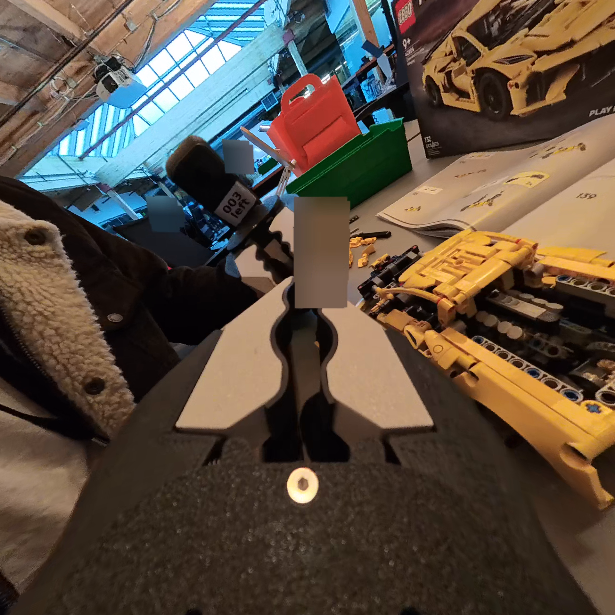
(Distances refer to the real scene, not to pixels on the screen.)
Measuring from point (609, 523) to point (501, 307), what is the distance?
110 millimetres

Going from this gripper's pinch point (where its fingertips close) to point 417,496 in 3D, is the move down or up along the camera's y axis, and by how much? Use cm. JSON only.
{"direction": "down", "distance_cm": 5.0}

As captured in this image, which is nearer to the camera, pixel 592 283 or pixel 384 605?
pixel 384 605

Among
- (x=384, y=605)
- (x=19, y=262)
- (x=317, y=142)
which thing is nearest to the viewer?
(x=384, y=605)

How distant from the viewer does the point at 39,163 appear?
15.231 ft

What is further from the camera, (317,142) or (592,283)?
(317,142)

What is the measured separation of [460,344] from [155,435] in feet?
0.532

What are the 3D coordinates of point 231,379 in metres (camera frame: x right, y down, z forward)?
(-0.022, 0.021, 0.076)

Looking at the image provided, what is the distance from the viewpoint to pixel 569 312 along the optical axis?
162mm

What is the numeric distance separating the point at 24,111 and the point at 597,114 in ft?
20.020

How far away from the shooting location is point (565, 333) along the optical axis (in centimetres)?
14.6

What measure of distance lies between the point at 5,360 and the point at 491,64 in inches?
25.91

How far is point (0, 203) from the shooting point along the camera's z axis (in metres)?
0.249

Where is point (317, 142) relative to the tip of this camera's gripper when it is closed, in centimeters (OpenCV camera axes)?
(3.9, -62.9, 85.4)

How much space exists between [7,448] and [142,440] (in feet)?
0.818

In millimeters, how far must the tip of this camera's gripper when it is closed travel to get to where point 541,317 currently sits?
133

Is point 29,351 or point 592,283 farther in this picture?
point 29,351

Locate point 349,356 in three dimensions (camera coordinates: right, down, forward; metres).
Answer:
(0.014, 0.016, 0.084)

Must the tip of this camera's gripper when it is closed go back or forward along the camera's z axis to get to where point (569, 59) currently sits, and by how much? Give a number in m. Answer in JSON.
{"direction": "forward", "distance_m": 0.143}

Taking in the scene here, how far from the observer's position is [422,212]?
40.0 cm

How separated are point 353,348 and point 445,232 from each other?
0.285m

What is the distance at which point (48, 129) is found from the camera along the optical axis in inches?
154.25

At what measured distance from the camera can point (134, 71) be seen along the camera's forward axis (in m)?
3.871

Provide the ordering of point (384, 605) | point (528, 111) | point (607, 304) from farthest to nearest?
point (528, 111), point (607, 304), point (384, 605)

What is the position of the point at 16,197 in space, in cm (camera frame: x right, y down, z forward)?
(-32.2, -12.1, 28.5)

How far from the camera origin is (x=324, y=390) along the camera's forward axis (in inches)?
2.87

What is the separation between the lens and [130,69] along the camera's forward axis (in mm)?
3723
